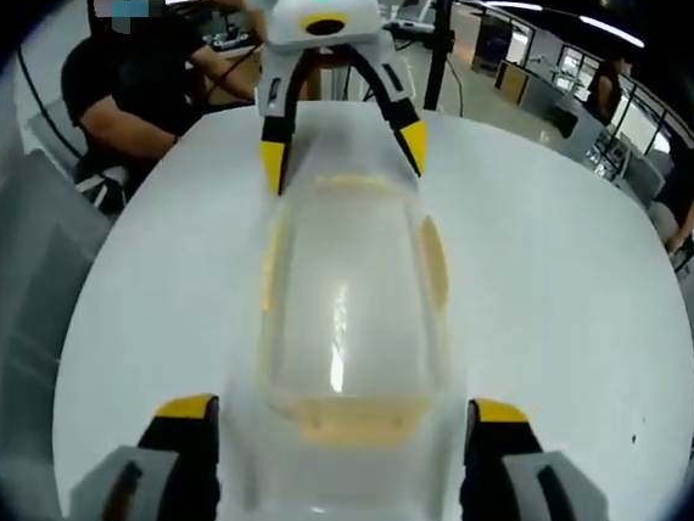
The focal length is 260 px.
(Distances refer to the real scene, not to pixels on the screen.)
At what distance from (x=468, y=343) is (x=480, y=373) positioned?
2.1 centimetres

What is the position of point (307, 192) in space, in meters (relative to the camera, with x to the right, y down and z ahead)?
(-0.034, -0.060, 0.218)

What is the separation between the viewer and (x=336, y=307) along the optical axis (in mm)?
157

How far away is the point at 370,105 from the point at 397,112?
221 mm

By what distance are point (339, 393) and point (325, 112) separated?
359 millimetres

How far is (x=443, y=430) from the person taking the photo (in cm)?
11.5

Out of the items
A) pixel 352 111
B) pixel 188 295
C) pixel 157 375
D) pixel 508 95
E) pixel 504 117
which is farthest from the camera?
pixel 508 95

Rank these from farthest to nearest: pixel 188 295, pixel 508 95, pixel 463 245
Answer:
1. pixel 508 95
2. pixel 463 245
3. pixel 188 295

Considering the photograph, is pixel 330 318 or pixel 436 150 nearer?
pixel 330 318

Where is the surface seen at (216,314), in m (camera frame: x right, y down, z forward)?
(-0.087, 0.035, 0.152)

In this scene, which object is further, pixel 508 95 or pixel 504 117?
pixel 508 95

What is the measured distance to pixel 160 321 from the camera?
0.145 metres

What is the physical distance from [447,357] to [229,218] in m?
0.198

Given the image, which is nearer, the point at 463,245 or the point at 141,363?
the point at 141,363

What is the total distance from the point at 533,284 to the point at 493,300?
0.052 metres

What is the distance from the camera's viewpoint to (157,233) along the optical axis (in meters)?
0.193

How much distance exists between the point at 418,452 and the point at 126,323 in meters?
0.225

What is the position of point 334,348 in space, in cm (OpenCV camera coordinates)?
(-0.7, 5.1, 14.2)

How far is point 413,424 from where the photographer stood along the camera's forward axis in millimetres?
117

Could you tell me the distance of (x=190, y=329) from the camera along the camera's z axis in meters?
0.144

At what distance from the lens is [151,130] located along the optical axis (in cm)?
42.8

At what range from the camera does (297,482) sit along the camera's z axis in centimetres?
9.7

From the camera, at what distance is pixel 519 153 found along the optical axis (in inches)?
12.17
